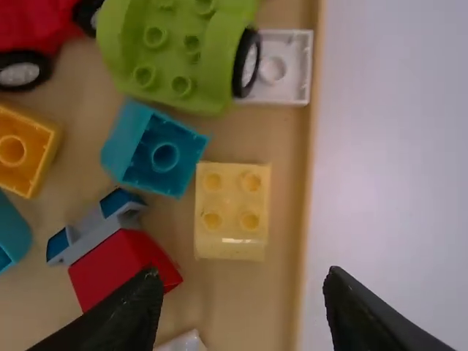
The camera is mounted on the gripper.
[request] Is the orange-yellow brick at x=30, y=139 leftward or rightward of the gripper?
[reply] From what I can see, left.
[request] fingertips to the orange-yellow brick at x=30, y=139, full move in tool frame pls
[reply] Go 0.092 m left, 0.034 m up and 0.048 m forward.
